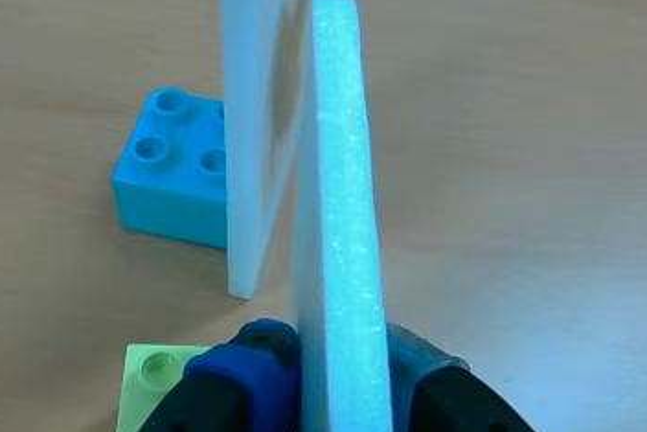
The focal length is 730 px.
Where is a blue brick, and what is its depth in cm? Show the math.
Location: (171, 171)
Endpoints: (170, 89), (170, 238)
Apparent size = 238 − 89 = 149 px
True size ≈ 3.6 cm
Distance = focal length × true size / apparent size = 730 × 3.6 / 149 = 17.6 cm
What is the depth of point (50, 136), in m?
0.194
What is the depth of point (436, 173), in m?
0.195
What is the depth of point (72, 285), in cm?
17.1
